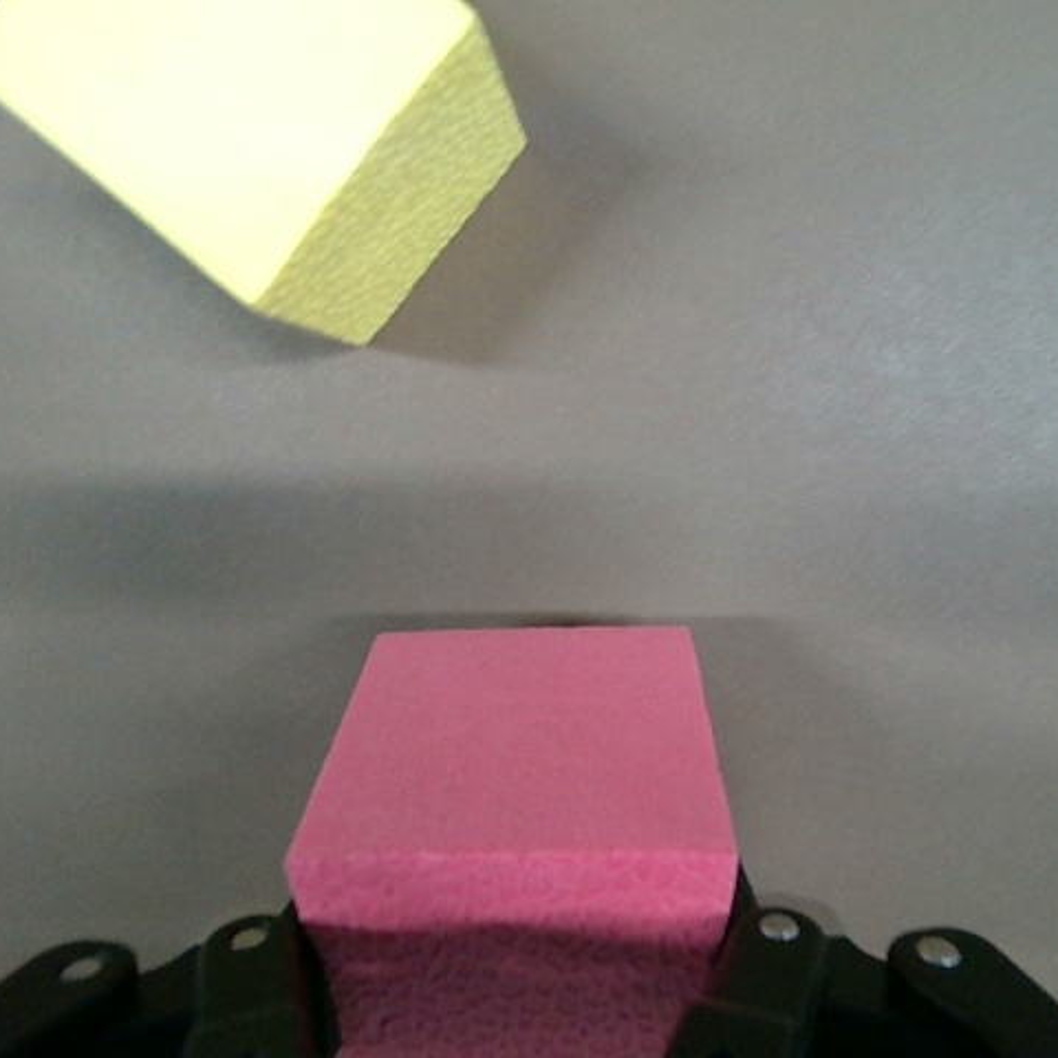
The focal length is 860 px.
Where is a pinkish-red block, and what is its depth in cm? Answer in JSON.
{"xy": [512, 858], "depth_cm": 10.6}
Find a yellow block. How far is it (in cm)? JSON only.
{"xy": [307, 144], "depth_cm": 13.5}
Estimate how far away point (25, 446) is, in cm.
20.6
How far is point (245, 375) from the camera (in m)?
0.20
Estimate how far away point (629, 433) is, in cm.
19.4
